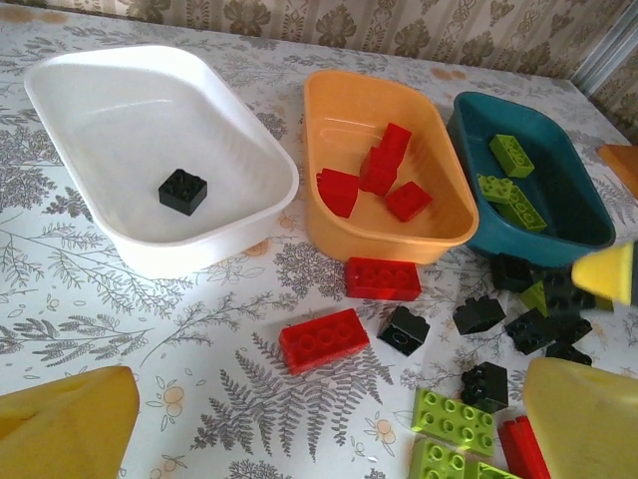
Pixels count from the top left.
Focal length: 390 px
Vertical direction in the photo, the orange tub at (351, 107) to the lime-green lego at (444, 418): down.
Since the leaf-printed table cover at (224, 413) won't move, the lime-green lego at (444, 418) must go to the left in the image to meet it.
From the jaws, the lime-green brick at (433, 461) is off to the right as seen in the photo.
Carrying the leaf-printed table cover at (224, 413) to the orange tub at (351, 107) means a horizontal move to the right in the frame.
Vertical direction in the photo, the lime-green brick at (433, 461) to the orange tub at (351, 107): up.
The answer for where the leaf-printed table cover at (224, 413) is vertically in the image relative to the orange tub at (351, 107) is down.
